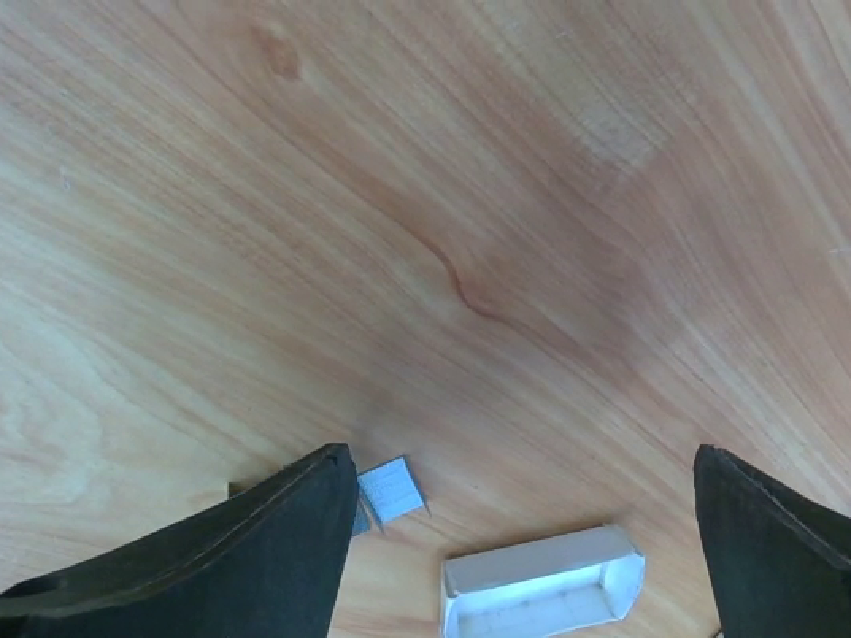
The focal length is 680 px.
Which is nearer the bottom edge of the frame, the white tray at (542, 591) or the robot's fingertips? The white tray at (542, 591) is nearer the bottom of the frame than the robot's fingertips.
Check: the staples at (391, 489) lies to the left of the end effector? yes
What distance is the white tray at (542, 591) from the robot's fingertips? The white tray at (542, 591) is 2.6 inches away.
